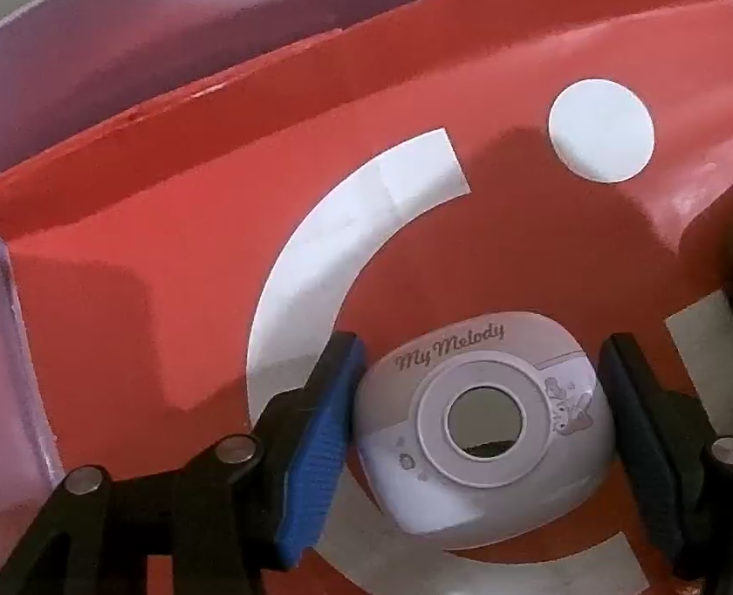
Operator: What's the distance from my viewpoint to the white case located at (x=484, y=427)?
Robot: 9.6 centimeters
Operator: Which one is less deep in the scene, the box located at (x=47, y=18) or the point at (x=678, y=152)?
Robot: the box located at (x=47, y=18)
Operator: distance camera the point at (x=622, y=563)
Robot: 11.7 centimeters
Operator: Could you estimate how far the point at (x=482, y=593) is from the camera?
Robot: 12.0 centimeters
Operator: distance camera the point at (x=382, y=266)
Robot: 13.5 centimeters
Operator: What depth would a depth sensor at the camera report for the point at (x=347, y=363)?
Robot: 11.2 centimeters
